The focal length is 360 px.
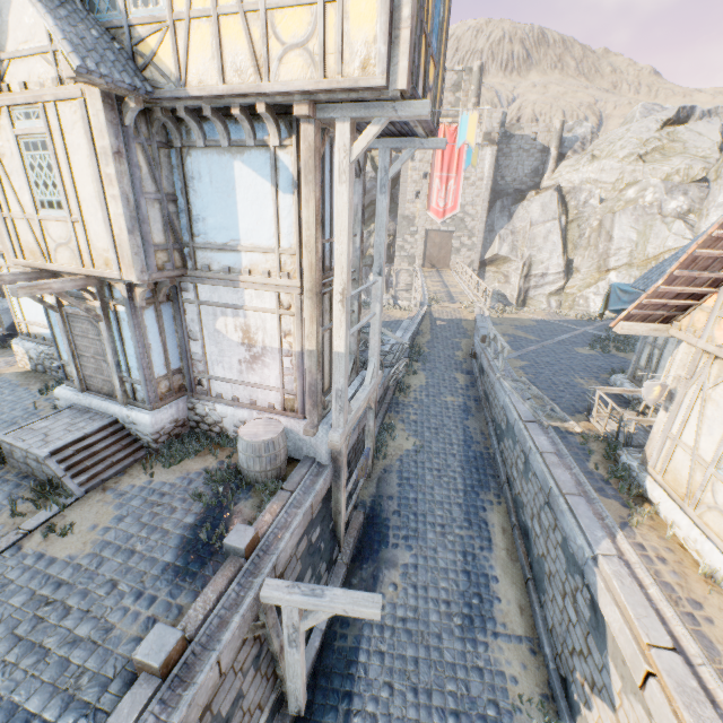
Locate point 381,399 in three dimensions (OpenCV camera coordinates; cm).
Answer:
(75, 144, 1379)

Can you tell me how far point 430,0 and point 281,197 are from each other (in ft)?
12.5

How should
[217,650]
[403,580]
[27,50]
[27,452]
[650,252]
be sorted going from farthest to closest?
[650,252] → [403,580] → [27,452] → [27,50] → [217,650]

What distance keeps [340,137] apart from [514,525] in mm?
10124

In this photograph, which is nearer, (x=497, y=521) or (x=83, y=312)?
(x=83, y=312)

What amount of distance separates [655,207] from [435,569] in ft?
114

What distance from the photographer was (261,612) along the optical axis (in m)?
5.84

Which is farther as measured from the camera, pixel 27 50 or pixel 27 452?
pixel 27 452

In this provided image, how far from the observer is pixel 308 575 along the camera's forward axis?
756 centimetres

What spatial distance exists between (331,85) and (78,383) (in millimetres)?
8653

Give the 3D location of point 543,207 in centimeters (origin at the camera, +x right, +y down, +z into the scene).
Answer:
(1841, -1556, 3647)

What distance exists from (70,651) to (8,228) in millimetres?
8118

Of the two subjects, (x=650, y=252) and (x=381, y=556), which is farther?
(x=650, y=252)

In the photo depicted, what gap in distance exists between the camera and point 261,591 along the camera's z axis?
5.34m

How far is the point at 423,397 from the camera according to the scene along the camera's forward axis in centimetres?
1512

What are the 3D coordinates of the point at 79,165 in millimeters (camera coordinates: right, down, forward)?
(-4940, -3435, 6336)

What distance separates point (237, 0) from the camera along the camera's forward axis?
5.14 metres

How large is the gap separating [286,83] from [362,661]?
34.6 feet

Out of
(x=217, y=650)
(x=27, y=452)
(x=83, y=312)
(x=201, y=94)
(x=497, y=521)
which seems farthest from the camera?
(x=497, y=521)

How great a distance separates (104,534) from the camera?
629 cm

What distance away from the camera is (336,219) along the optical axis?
6242 mm

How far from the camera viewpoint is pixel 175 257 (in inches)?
292

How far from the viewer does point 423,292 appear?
26.8 meters
